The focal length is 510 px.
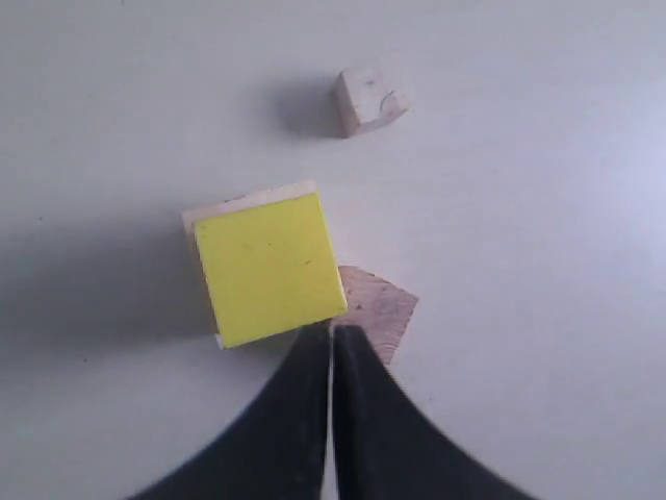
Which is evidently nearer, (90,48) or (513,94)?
(90,48)

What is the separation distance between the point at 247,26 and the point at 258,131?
0.261 ft

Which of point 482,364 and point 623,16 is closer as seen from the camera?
point 482,364

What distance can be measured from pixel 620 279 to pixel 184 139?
14.55 inches

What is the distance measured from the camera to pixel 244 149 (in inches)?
15.02

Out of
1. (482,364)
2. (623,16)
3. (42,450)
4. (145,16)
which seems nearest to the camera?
(42,450)

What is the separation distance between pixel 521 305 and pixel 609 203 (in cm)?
11.8

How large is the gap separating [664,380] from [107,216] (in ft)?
1.513

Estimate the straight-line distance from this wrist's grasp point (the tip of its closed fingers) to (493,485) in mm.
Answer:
61

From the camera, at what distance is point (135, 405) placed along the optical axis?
1.164ft

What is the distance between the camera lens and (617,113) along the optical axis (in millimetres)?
443

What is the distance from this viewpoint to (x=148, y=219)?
365 millimetres

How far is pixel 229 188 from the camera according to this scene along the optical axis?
0.377 m

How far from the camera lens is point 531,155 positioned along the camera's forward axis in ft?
1.398

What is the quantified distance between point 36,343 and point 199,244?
0.619 feet

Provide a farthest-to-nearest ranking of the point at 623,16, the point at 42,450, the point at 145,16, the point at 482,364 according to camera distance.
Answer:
the point at 623,16, the point at 482,364, the point at 145,16, the point at 42,450

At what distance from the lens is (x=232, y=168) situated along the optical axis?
0.379m

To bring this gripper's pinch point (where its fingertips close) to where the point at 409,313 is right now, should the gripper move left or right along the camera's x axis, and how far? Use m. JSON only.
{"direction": "right", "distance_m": 0.051}

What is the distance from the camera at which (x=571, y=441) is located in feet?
1.352

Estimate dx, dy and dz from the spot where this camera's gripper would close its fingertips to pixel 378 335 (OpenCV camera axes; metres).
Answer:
(0.030, 0.041, 0.221)

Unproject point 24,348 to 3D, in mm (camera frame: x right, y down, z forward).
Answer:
(-204, 81, 344)

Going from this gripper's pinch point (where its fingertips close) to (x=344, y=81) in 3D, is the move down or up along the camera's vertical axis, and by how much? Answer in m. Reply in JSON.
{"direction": "up", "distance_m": 0.136}

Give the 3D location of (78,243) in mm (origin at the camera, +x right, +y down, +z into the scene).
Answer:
(-174, 11, 355)

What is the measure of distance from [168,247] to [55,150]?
0.100 metres

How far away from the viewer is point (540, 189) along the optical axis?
1.397 feet

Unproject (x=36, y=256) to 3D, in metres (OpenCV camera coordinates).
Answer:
(-0.199, 0.020, 0.350)

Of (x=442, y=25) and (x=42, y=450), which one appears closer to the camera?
(x=42, y=450)
